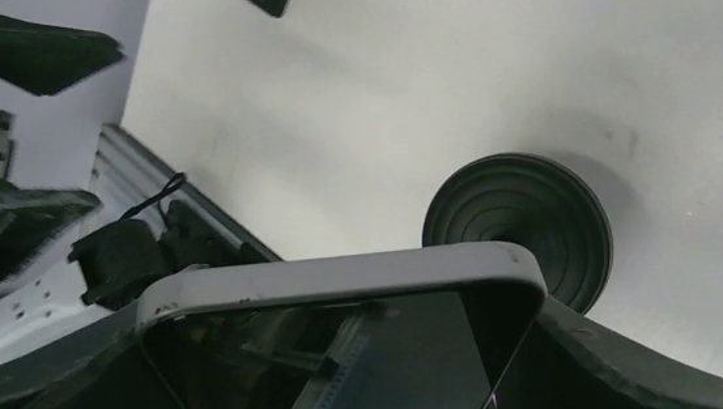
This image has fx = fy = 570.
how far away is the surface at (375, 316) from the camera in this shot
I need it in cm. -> 10.2 cm
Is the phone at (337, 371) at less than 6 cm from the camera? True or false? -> False
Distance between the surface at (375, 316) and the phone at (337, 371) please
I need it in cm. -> 1.9 cm
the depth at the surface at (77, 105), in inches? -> 30.3 in
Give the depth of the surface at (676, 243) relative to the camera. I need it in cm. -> 35.1 cm
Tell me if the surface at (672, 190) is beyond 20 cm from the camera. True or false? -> True
